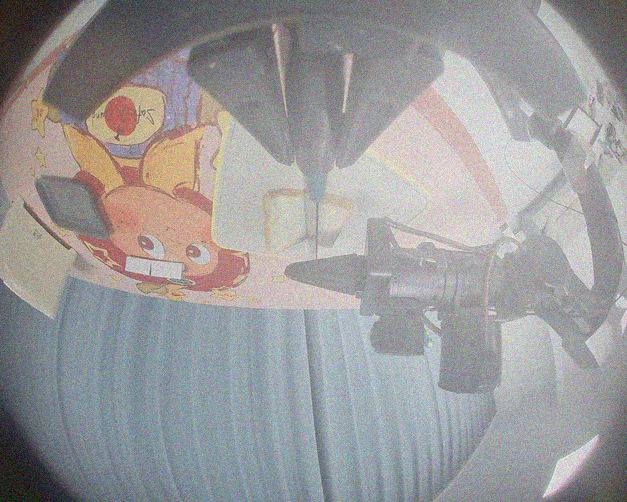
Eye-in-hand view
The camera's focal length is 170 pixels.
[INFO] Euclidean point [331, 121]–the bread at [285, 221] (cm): 12.8
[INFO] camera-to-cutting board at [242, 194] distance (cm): 16.5
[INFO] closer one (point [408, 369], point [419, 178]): point [419, 178]
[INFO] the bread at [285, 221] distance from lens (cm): 18.2
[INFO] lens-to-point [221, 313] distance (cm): 87.0
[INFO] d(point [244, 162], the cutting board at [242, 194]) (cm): 3.8
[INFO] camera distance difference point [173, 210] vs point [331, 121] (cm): 10.2
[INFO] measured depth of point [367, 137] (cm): 6.2
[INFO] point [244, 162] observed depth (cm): 13.6
